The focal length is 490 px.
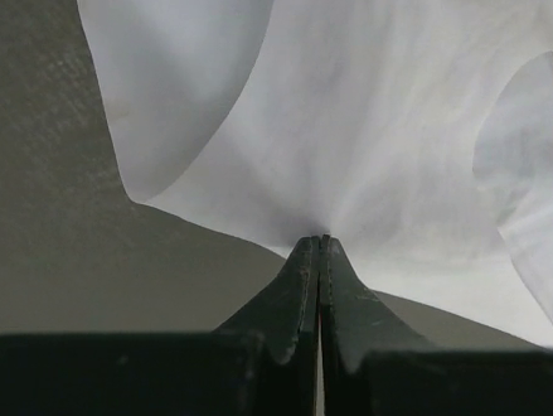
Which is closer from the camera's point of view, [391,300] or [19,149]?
[19,149]

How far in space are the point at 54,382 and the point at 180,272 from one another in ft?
0.494

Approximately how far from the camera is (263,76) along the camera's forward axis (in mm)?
142

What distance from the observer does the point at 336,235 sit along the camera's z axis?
0.162m

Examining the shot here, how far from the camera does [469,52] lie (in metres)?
0.136

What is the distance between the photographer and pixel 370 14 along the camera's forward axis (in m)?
0.130

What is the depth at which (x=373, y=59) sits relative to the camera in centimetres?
13.6

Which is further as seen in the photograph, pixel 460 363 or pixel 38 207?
pixel 38 207

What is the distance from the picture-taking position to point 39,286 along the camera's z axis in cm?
18.5

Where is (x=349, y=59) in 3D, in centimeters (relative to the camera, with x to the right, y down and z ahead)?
(2.1, -4.2, 13.7)

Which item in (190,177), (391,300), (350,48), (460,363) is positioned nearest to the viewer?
(460,363)

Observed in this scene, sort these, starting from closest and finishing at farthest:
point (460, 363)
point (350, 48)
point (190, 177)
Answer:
point (460, 363)
point (350, 48)
point (190, 177)

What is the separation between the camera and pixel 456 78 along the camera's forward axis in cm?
14.0

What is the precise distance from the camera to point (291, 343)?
0.242 ft

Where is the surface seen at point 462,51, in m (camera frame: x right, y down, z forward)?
(0.053, -0.045, 0.135)

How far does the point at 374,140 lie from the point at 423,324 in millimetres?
87

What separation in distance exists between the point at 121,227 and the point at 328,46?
93mm

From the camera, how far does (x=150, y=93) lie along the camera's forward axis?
148 millimetres

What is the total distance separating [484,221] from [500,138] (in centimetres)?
3.1

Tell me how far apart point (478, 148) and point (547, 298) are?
0.079 metres

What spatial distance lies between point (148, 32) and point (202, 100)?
0.024 m

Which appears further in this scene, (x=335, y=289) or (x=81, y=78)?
(x=81, y=78)

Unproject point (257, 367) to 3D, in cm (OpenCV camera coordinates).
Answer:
(-0.1, 1.2, 3.8)
